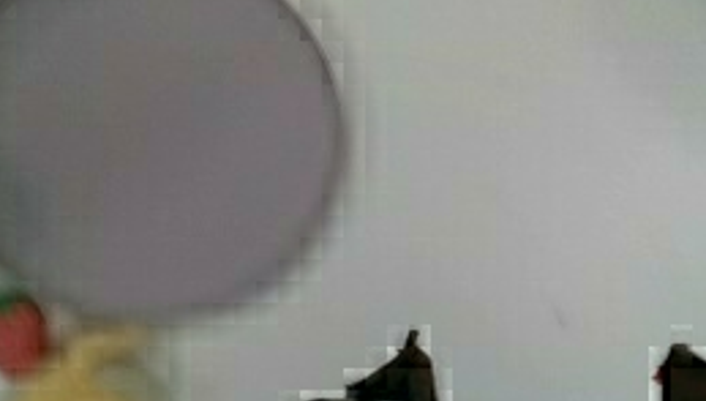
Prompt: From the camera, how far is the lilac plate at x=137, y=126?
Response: 52.5 centimetres

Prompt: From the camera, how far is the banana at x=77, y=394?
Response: 53.1 centimetres

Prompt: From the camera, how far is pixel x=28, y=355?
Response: 52.7 centimetres

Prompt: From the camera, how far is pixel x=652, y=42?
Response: 55.1 centimetres

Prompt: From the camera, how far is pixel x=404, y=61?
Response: 55.7 centimetres

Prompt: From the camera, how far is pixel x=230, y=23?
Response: 52.9 centimetres

